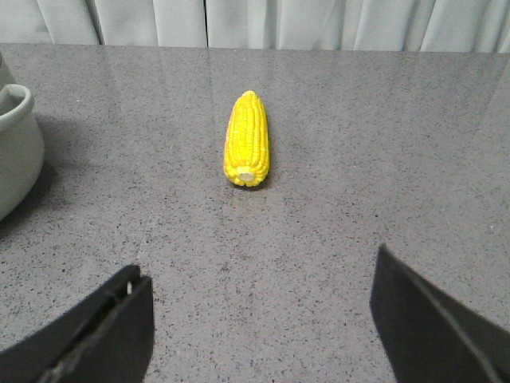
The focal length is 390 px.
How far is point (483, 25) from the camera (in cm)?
68.3
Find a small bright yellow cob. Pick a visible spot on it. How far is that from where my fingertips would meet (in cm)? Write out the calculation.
Where the fingertips would meet: at (262, 290), depth ~ 11.7 cm
Small bright yellow cob: at (247, 143), depth ~ 43.7 cm
Ahead = object depth - fingertip depth = 43.7 - 11.7 = 32.0 cm
Right of the fingertips ~ -0.9 cm
Down from the fingertips ~ -7.5 cm
Straight-line distance = sqrt(ahead**2 + right**2 + down**2) = sqrt(32.0**2 + (-0.9)**2 + (-7.5)**2) = 32.9 cm
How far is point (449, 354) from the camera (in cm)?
7.4
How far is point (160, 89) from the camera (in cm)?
60.8
